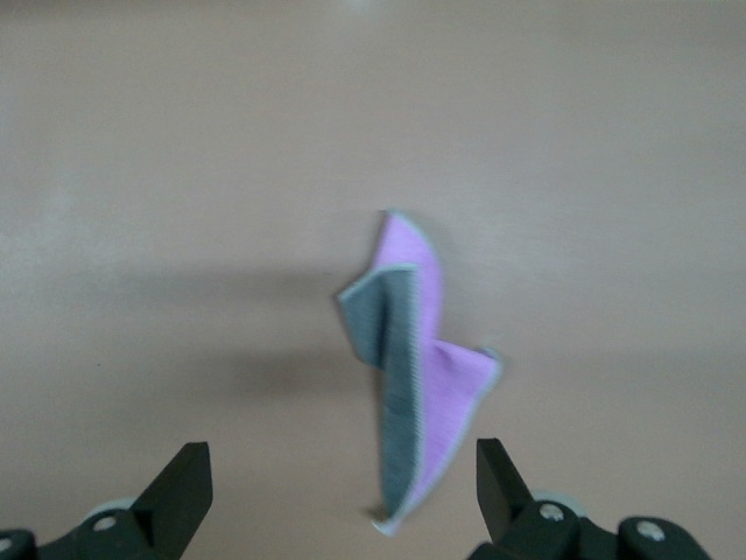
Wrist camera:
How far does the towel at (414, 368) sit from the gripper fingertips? About 0.200 metres from the towel at (414, 368).
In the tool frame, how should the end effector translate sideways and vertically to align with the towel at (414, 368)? The gripper should go 0.043 metres to the right and 0.031 metres down.
